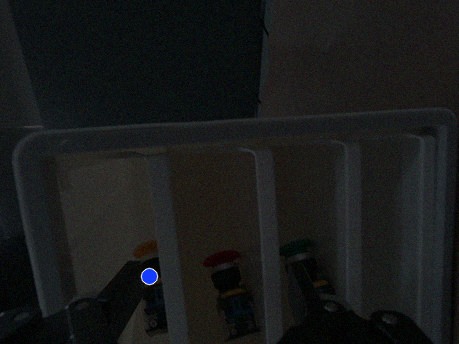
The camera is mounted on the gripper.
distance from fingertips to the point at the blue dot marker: 12.2 cm
